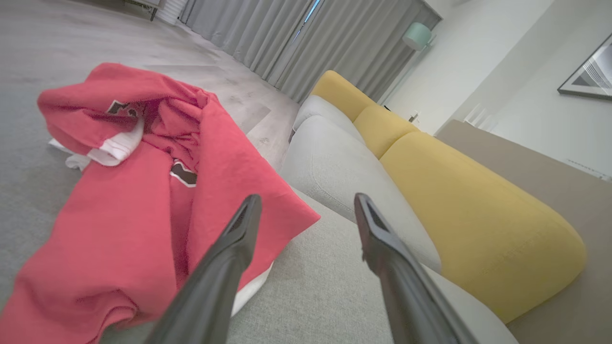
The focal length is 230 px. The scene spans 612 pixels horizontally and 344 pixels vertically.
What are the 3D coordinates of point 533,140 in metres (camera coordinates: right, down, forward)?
(1.394, -0.264, 1.372)

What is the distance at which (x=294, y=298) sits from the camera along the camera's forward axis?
229 mm

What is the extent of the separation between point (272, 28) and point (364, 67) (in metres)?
1.363

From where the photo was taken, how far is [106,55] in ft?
3.848

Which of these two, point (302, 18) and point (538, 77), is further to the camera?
point (302, 18)

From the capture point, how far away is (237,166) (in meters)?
0.192

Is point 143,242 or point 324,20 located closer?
point 143,242

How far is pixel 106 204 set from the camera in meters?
0.151

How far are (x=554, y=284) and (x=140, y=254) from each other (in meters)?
1.070

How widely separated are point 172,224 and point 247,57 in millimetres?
3639

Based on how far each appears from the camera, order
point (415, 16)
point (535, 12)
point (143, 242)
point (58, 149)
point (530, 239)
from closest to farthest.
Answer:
point (143, 242) < point (58, 149) < point (530, 239) < point (535, 12) < point (415, 16)

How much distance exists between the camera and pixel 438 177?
1.083 meters

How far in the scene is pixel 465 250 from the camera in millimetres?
769

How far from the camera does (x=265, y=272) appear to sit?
22.4 cm

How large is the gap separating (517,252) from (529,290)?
0.162 m

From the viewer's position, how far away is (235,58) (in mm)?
3243

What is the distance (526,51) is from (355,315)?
2239 millimetres

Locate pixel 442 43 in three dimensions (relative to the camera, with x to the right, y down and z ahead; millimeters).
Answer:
(1548, -1580, 2572)

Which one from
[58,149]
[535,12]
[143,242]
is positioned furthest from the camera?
[535,12]

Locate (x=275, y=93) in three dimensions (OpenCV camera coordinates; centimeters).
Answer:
(-39.4, -116.3, 303.2)

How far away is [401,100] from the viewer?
8.844 feet

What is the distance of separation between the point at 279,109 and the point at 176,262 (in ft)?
8.172

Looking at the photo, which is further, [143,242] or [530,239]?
[530,239]
